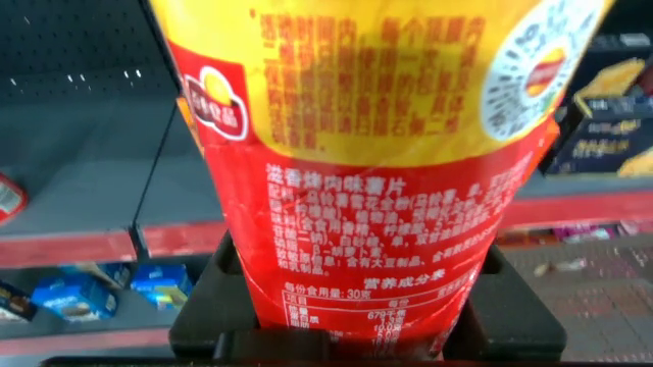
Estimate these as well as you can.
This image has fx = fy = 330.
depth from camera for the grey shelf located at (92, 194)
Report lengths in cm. 46.6
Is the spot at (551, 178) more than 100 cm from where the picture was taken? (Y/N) N.
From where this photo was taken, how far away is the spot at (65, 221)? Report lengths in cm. 43.8
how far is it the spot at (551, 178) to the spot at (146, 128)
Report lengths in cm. 61.2
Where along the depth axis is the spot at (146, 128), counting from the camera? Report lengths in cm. 55.0
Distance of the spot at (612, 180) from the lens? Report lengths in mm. 437
